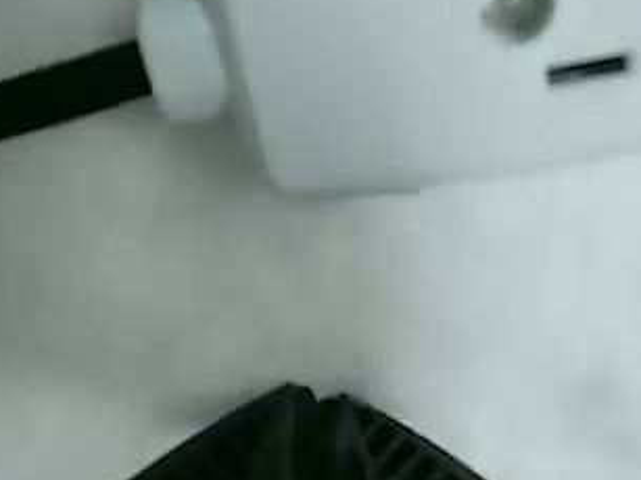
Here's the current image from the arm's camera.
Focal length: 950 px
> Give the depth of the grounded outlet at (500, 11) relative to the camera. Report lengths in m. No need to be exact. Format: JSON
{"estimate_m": 0.08}
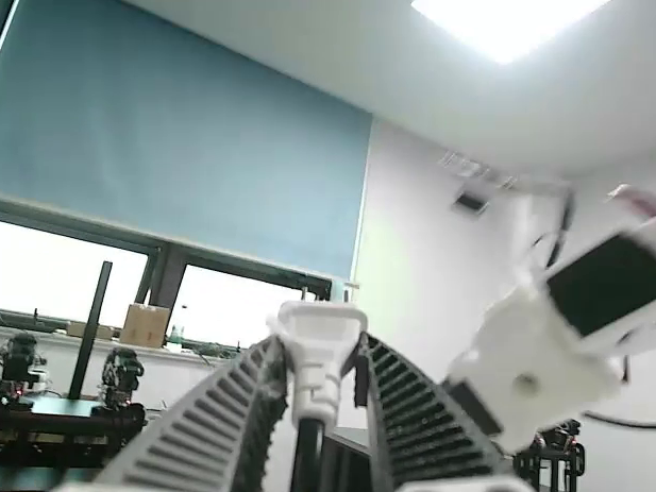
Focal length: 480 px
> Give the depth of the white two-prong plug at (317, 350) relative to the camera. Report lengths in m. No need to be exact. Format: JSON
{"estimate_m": 0.12}
